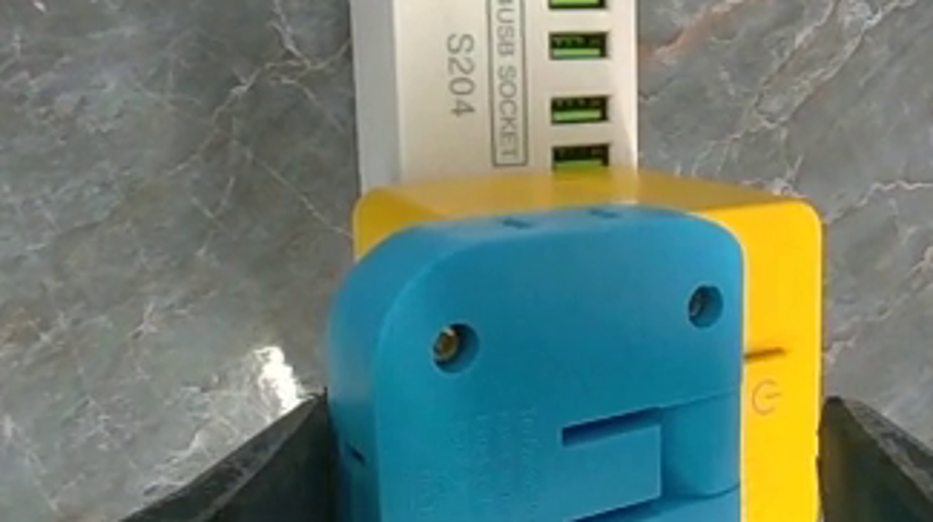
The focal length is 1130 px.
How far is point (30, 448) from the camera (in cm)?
21.3
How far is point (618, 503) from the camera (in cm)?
14.5
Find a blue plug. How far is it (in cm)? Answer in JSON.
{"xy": [535, 368], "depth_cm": 13.6}
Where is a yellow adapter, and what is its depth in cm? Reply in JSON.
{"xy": [779, 230], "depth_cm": 17.0}
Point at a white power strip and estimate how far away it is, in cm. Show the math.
Location: (492, 21)
Edge pixels: (355, 52), (636, 38)
Span in the image = sqrt((636 - 355)^2 + (52 - 38)^2) = 281 px
Real span: about 5.2 cm
Distance = focal length * real span / span in the image = 1130 * 5.2 / 281 = 20.9 cm
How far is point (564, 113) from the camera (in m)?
0.208
